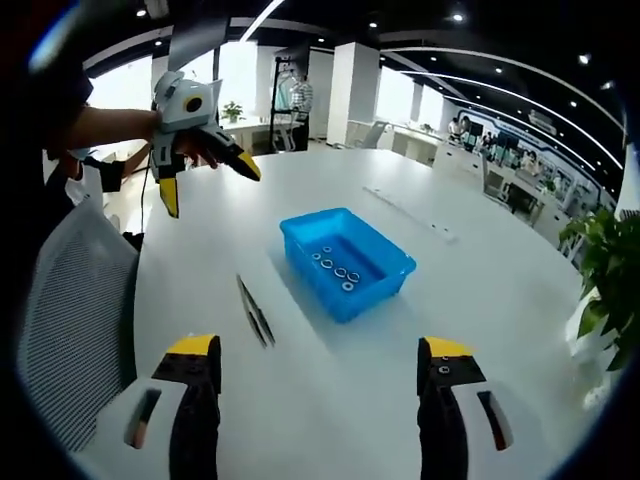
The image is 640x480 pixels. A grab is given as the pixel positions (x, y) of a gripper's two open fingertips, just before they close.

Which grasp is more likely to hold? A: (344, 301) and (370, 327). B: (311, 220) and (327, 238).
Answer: B

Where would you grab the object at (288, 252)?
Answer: [[278, 263], [317, 256]]

